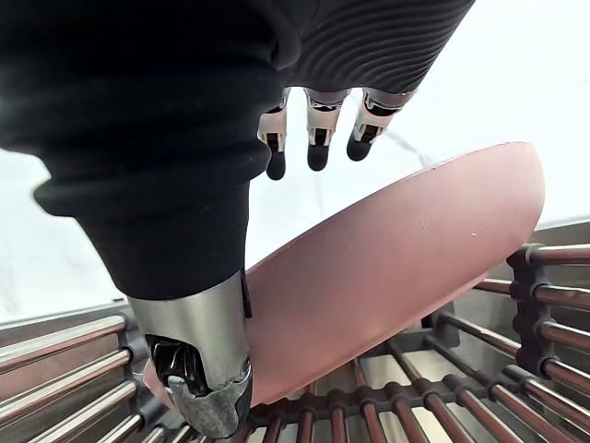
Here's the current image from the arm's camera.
What distance separates point (415, 50) from the camera in centimetres?
Approx. 7.2 centimetres
What distance separates point (284, 369) from the camera in centimetres?
Approx. 10.5 centimetres
What distance separates point (324, 299) from the camera in centimetres?
Approx. 10.1 centimetres
What distance separates point (389, 286) from the camera in centimetres?
Approx. 10.0 centimetres
What distance separates point (420, 48) from the camera in centimetres?
Approx. 7.2 centimetres
